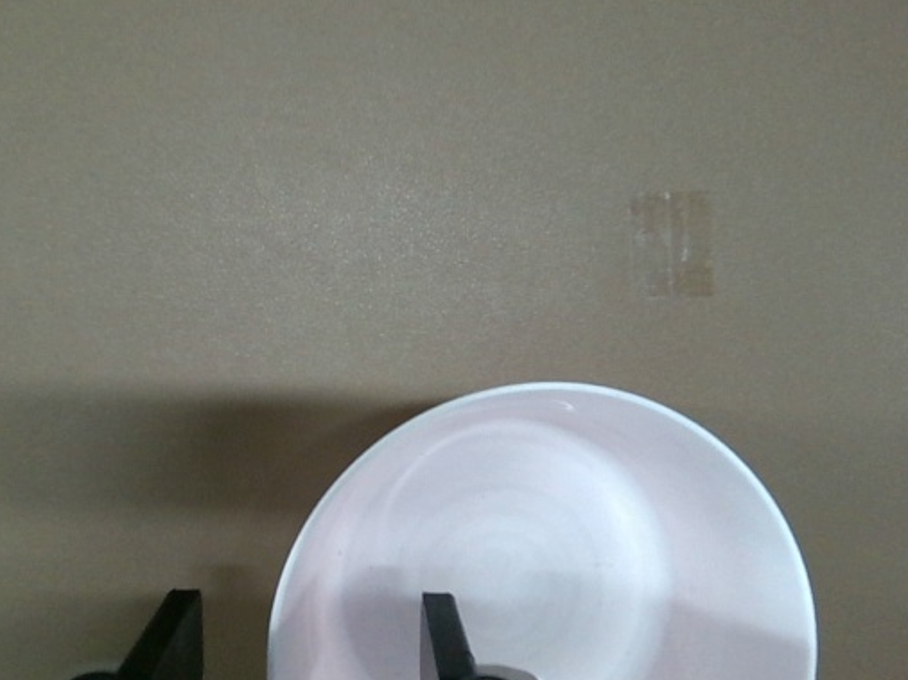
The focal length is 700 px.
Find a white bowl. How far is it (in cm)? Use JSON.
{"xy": [618, 558], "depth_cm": 18.9}
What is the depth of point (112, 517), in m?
0.185
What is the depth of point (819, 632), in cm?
19.6
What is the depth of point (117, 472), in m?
0.185
